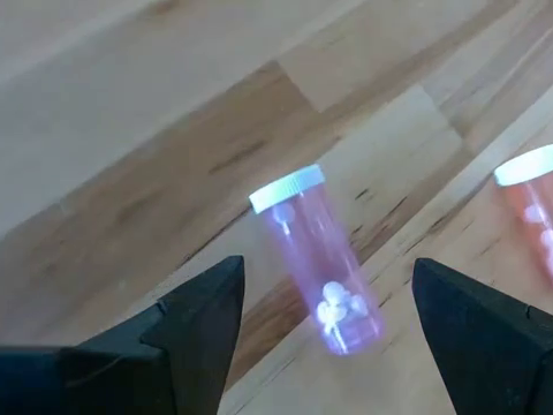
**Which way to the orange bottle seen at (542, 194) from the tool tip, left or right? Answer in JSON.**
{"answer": "right"}

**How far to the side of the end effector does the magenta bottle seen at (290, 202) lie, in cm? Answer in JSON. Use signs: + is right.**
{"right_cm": -1.4}

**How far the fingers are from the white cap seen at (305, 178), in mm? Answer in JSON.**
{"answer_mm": 35}

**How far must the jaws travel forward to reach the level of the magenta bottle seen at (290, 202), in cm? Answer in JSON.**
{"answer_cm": 2.3}

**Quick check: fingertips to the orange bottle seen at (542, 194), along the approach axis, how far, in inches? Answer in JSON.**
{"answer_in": 2.4}

